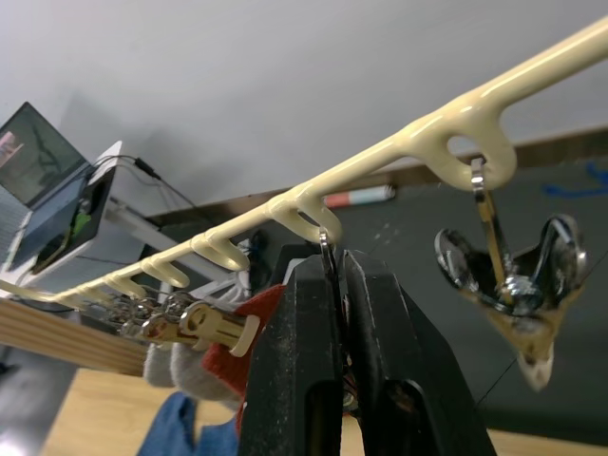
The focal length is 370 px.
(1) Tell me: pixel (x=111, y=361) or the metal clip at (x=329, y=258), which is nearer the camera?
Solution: The metal clip at (x=329, y=258).
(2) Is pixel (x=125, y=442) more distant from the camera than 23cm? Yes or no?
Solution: Yes.
